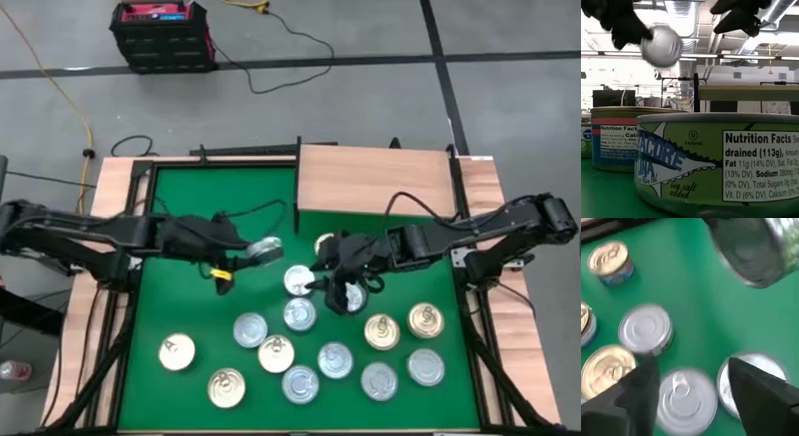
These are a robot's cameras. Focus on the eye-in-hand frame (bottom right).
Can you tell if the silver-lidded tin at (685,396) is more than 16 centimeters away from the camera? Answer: Yes
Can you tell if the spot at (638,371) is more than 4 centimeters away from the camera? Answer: Yes
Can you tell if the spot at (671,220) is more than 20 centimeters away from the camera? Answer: Yes
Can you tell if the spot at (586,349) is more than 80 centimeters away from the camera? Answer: No
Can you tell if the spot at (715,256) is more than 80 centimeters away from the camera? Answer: No
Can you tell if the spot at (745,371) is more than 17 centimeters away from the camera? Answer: No
